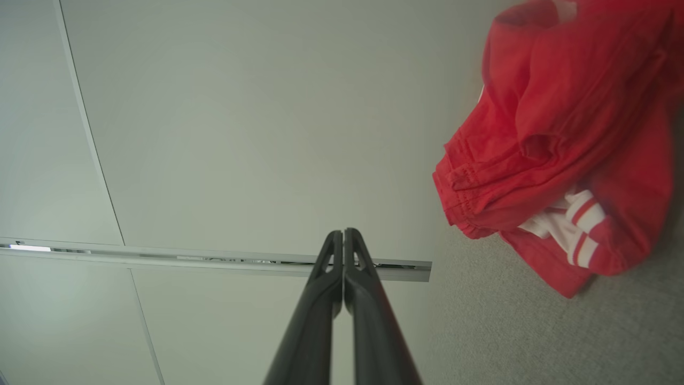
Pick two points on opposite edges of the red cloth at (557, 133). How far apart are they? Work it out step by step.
Real span ≈ 14.9 cm
Endpoints: (541, 276), (571, 21)
Apparent span = √((571 − 541)² + (276 − 21)²) = 257 px
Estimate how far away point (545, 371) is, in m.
0.181
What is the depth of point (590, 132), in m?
0.121
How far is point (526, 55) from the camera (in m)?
0.143
